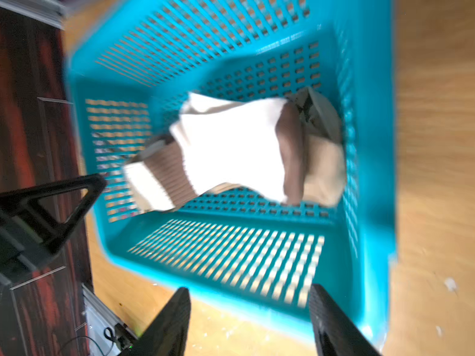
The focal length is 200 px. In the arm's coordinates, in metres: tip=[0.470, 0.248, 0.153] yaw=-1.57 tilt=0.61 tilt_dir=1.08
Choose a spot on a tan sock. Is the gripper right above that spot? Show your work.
Tan sock: at (325, 171)
Going straight down, the gripper lands at: (317, 209)
Offset right in the picture ≈ 0.016 m
Offset up in the picture ≈ 0.047 m
Picture right, in the arm's axes = (cos(yaw), sin(yaw)) = (cos(-1.57), sin(-1.57)) = (0.001, -1.000)
Picture up, in the arm's axes = (-sin(yaw), cos(yaw)) = (1.000, 0.001)
Move = offset right × picture right + offset up × picture up = 0.016 × (0.001, -1.000) + 0.047 × (1.000, 0.001) = (0.047, -0.016) m
Target = tip + move = (0.470, 0.248) + (0.047, -0.016) = (0.517, 0.232) m
Distance to move = √(0.047² + (-0.016)²) = 0.050 m
Lined up (within 0.02 m)? 0.050 ≥ 0.02, so no
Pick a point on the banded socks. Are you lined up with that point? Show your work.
Banded socks: at (227, 142)
Going straight down, the gripper lands at: (317, 209)
Offset right in the picture ≈ -0.076 m
Offset up in the picture ≈ 0.065 m
Picture right, in the arm's axes = (cos(yaw), sin(yaw)) = (cos(-1.57), sin(-1.57)) = (0.001, -1.000)
Picture up, in the arm's axes = (-sin(yaw), cos(yaw)) = (1.000, 0.001)
Move = offset right × picture right + offset up × picture up = -0.076 × (0.001, -1.000) + 0.065 × (1.000, 0.001) = (0.065, 0.076) m
Target = tip + move = (0.470, 0.248) + (0.065, 0.076) = (0.535, 0.324) m
Distance to move = √(0.065² + 0.076²) = 0.100 m
Lined up (within 0.02 m)? 0.100 ≥ 0.02, so no
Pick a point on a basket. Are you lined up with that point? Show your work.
Basket: at (365, 157)
Going straight down, the gripper lands at: (317, 209)
Offset right in the picture ≈ 0.041 m
Offset up in the picture ≈ 0.060 m
Picture right, in the arm's axes = (cos(yaw), sin(yaw)) = (cos(-1.57), sin(-1.57)) = (0.001, -1.000)
Picture up, in the arm's axes = (-sin(yaw), cos(yaw)) = (1.000, 0.001)
Move = offset right × picture right + offset up × picture up = 0.041 × (0.001, -1.000) + 0.060 × (1.000, 0.001) = (0.060, -0.041) m
Target = tip + move = (0.470, 0.248) + (0.060, -0.041) = (0.530, 0.207) m
Distance to move = √(0.060² + (-0.041)²) = 0.073 m
Lined up (within 0.02 m)? 0.073 ≥ 0.02, so no
